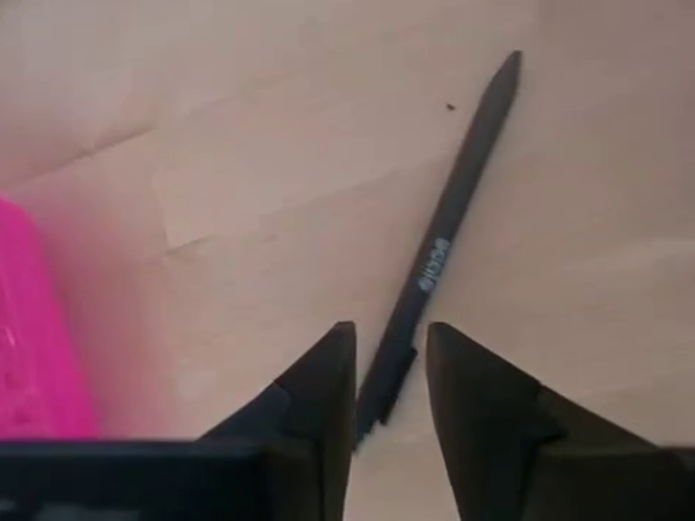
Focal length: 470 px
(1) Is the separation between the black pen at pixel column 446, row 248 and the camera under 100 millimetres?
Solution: No.
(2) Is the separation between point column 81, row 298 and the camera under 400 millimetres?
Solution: Yes.
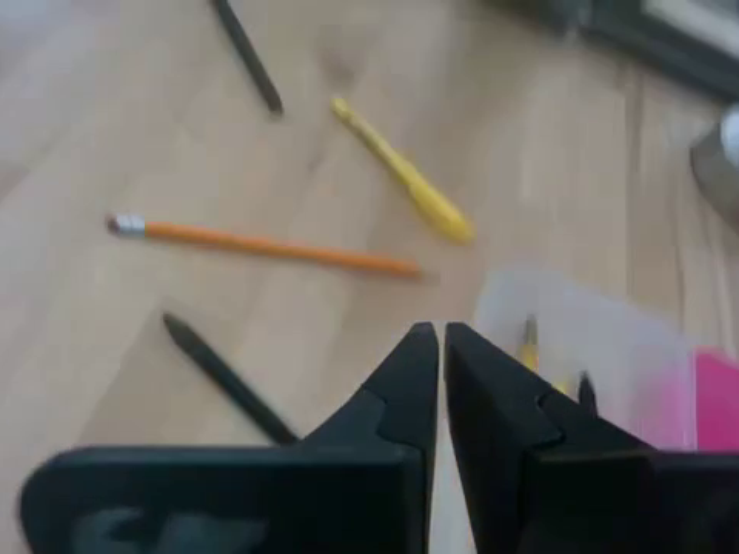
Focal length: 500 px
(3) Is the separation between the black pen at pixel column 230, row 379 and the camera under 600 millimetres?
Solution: Yes.
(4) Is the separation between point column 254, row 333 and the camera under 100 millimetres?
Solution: No.
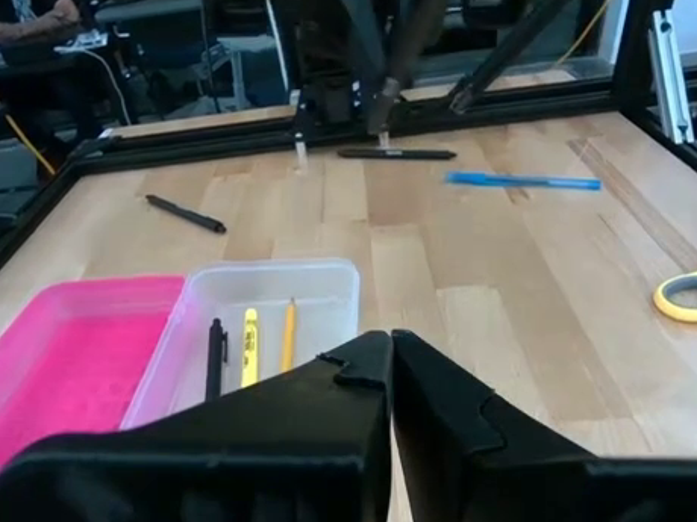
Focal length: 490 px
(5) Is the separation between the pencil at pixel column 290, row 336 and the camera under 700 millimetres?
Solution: Yes.
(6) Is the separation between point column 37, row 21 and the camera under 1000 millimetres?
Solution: No.
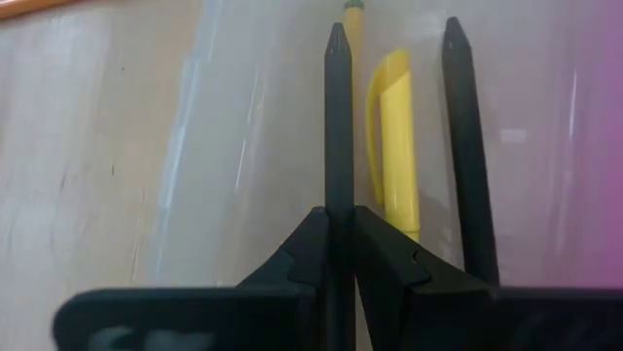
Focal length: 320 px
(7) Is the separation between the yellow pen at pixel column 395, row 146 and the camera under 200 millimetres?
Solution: Yes.
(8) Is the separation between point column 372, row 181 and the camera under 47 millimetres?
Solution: No.
